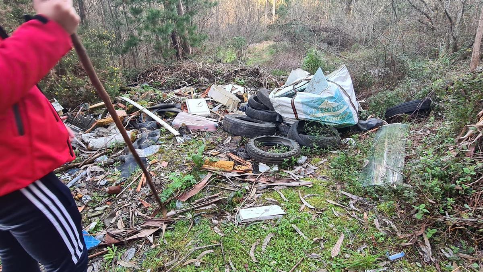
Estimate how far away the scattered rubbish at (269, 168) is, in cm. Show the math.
Endpoints: (258, 167), (278, 167)
True size ≈ 28.7 cm
Size in the image = 278 - 258 = 20 px
Focal length ≈ 240 px
Distance = focal length · true size / size in the image = 240 · 28.7 / 20 = 344.4 cm
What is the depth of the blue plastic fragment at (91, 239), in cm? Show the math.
Endpoints: (82, 230), (100, 243)
True size ≈ 20.5 cm
Size in the image = √((100 - 82)² + (243 - 230)²) = 22 px
Distance = focal length · true size / size in the image = 240 · 20.5 / 22 = 223.6 cm
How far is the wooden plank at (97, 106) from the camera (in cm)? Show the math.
Endpoints: (89, 107), (104, 104)
True size ≈ 34.2 cm
Size in the image = √((104 - 89)² + (107 - 104)²) = 15 px
Distance = focal length · true size / size in the image = 240 · 34.2 / 15 = 547.2 cm
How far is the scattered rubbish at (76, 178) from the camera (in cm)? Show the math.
Endpoints: (67, 186), (87, 171)
True size ≈ 34.9 cm
Size in the image = √((87 - 67)² + (186 - 171)²) = 25 px
Distance = focal length · true size / size in the image = 240 · 34.9 / 25 = 335.0 cm
